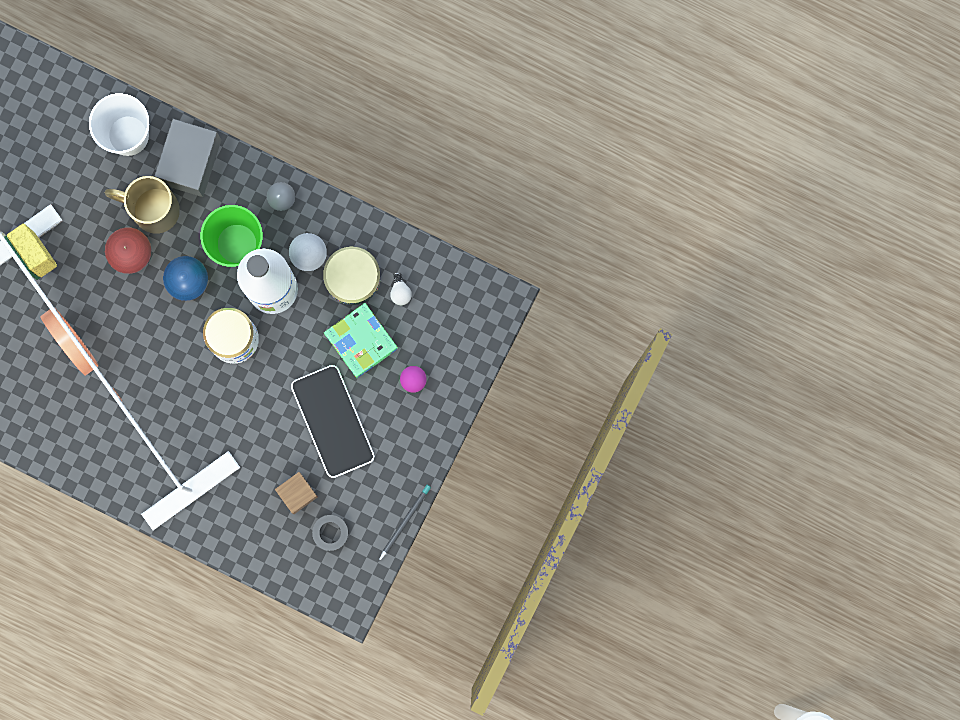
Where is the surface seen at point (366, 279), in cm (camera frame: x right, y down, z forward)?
(-16.9, -12.0, 426.9)

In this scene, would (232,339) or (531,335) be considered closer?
(232,339)

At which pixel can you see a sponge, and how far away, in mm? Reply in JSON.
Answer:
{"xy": [30, 251], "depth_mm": 4164}

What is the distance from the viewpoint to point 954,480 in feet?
16.833

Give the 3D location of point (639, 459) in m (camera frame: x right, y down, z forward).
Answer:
(0.286, 0.179, 5.133)

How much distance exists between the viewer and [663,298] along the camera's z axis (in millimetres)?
5157

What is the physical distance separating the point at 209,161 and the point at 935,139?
5.046 feet

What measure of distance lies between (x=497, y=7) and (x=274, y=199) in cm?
106.6

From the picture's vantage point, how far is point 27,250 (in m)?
4.164

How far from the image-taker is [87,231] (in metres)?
4.310

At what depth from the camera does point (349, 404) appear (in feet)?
14.042

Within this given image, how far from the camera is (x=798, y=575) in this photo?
5.116m

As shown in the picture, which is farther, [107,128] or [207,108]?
[207,108]

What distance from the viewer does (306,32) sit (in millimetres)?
5197

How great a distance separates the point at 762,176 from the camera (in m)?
5.176

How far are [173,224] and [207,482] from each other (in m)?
0.392

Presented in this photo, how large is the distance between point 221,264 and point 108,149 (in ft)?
0.779

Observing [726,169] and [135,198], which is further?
[726,169]
